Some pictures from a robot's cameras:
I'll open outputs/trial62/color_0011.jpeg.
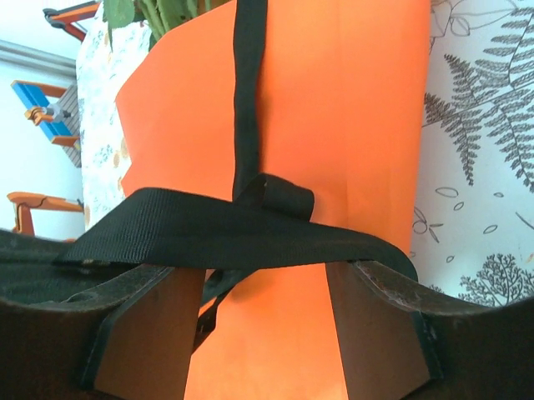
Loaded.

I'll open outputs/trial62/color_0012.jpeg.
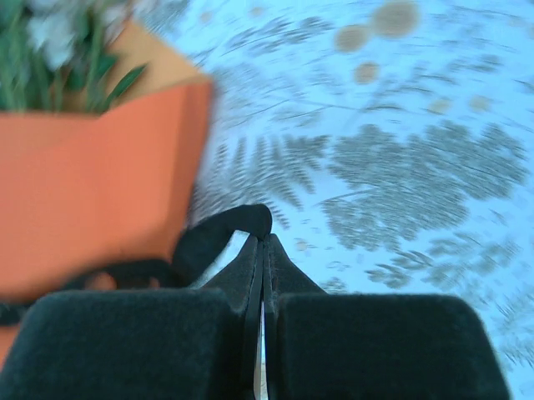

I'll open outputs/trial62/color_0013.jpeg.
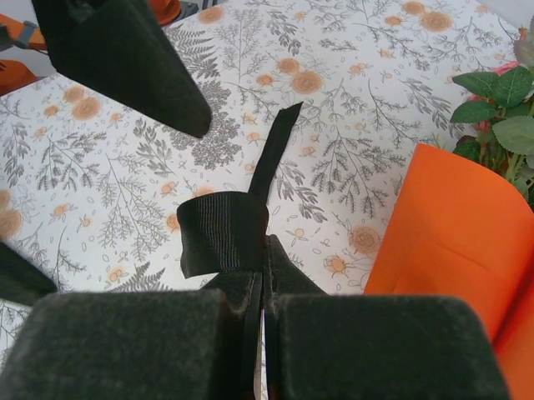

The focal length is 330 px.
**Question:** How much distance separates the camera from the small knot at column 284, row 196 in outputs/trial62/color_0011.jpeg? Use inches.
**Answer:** 5.8 inches

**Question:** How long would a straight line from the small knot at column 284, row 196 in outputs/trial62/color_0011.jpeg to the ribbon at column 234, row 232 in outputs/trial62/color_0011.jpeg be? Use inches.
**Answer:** 1.7 inches

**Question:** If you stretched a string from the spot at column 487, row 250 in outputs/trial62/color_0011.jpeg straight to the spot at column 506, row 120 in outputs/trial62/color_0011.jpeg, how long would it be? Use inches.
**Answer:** 2.2 inches

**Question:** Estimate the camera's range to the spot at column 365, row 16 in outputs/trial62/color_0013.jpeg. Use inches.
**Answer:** 18.5 inches

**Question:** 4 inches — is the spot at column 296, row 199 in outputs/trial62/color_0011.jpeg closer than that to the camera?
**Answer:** no

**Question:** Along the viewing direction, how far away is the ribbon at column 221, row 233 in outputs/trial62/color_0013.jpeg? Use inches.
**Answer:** 4.1 inches

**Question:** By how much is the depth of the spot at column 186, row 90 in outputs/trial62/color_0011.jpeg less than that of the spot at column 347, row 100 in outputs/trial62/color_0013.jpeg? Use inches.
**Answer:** 7.1 inches

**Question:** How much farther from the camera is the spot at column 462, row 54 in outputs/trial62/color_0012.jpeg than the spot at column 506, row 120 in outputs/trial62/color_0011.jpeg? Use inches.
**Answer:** 5.2 inches

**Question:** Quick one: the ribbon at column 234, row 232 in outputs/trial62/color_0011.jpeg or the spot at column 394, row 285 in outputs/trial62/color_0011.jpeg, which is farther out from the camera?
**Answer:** the ribbon at column 234, row 232 in outputs/trial62/color_0011.jpeg

